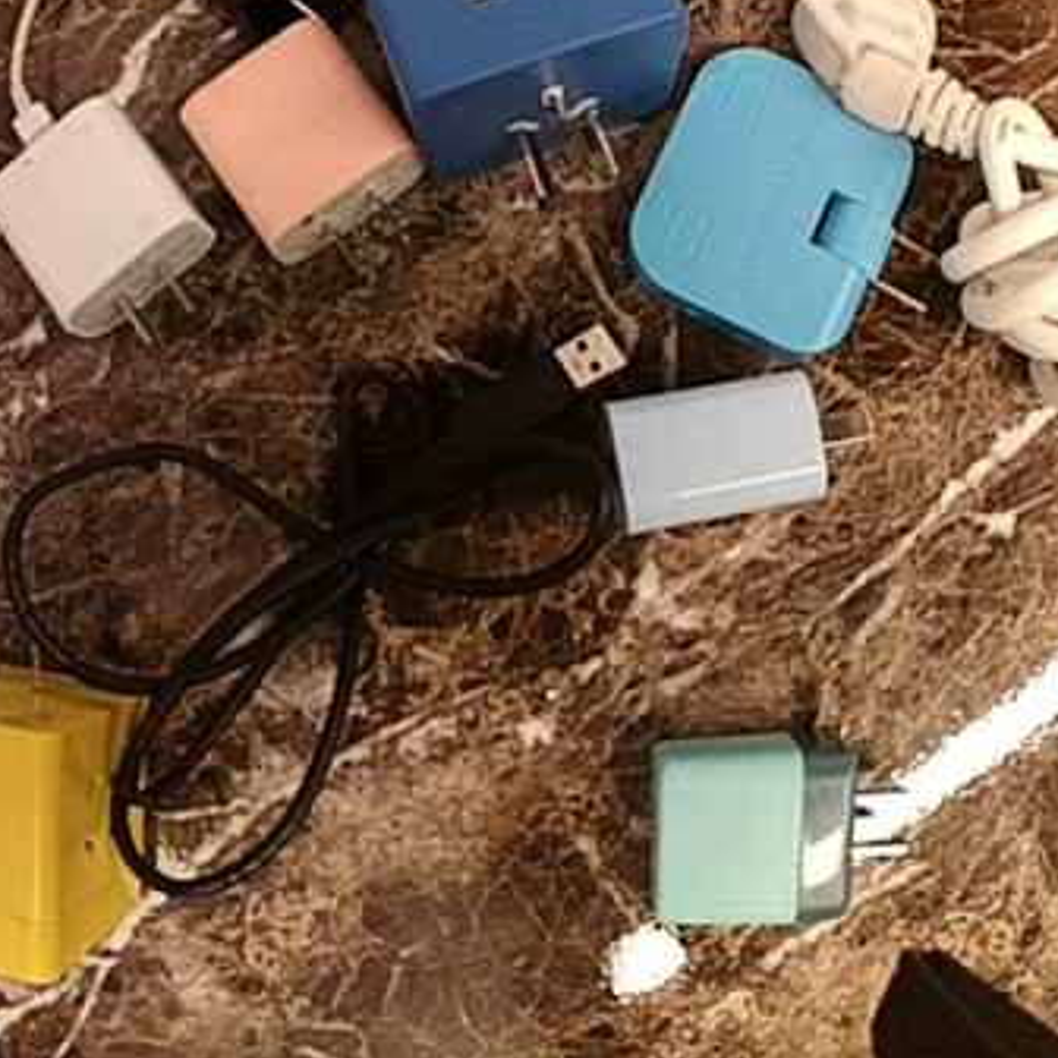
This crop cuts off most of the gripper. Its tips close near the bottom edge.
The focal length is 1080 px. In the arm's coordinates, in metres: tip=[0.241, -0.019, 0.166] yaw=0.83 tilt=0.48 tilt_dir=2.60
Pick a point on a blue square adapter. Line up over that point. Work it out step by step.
Blue square adapter: pixel (533, 20)
Spot straight below the gripper: (504, 726)
Error right in the image: about 0.012 m
Error up in the image: about 0.145 m
Image right, in the arm's axes = (cos(yaw), sin(yaw)) = (cos(0.83), sin(0.83)) = (0.675, 0.738)
Image up, in the arm's axes = (-sin(yaw), cos(yaw)) = (-0.738, 0.675)
Move = error right * image right + error up * image up = 0.012 * (0.675, 0.738) + 0.145 * (-0.738, 0.675) = (-0.099, 0.107) m
Goal = tip + move = (0.241, -0.019) + (-0.099, 0.107) = (0.142, 0.088) m
Length of the move = sqrt((-0.099)^2 + 0.107^2) = 0.146 m
Lined up to begin with (within 0.02 m)? 0.146 >= 0.02, so no
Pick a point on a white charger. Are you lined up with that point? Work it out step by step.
White charger: pixel (92, 209)
Spot straight below the gripper: (504, 726)
Error right in the image: about -0.091 m
Error up in the image: about 0.124 m
Image right, in the arm's axes = (cos(yaw), sin(yaw)) = (cos(0.83), sin(0.83)) = (0.675, 0.738)
Image up, in the arm's axes = (-sin(yaw), cos(yaw)) = (-0.738, 0.675)
Move = error right * image right + error up * image up = -0.091 * (0.675, 0.738) + 0.124 * (-0.738, 0.675) = (-0.153, 0.017) m
Goal = tip + move = (0.241, -0.019) + (-0.153, 0.017) = (0.088, -0.002) m
Length of the move = sqrt((-0.153)^2 + 0.017^2) = 0.154 m
Lined up (within 0.02 m)? 0.154 >= 0.02, so no
